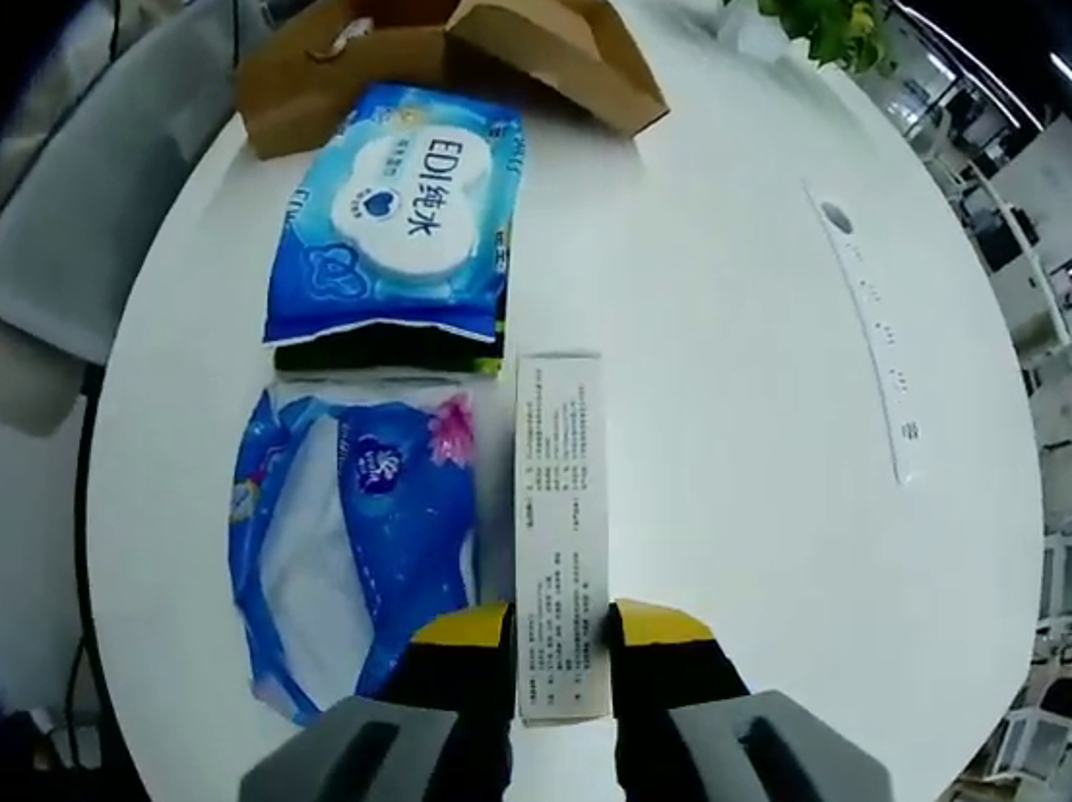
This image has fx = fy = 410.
**Question:** In a top-to-bottom list of what's in the photo, would the long pale strip be placed ahead of the blue-and-white wipes pack at (x=400, y=215)?
**Answer:** No

**Question:** If the two objects were actually the same size, which would look bigger in the image, the blue-and-white wipes pack at (x=400, y=215) or the long pale strip?
**Answer:** The blue-and-white wipes pack

**Question:** To swap the long pale strip and the blue floral pack at (x=351, y=549), which way should someone at the camera slide the long pale strip, right or left?
**Answer:** Left

**Question:** Is it wrong to say that the long pale strip sits right of the blue floral pack at (x=351, y=549) from the camera's point of view?
**Answer:** No

